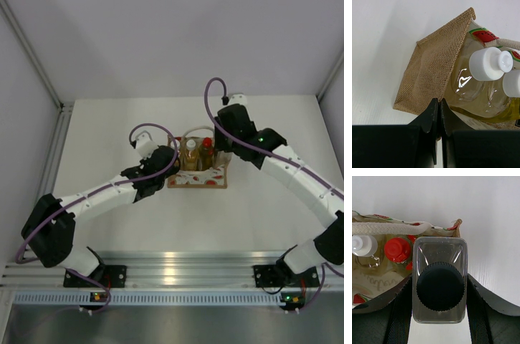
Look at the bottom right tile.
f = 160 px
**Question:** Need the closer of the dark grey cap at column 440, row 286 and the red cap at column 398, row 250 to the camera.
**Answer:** the dark grey cap

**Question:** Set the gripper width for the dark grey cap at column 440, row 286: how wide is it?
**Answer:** 3.4 centimeters

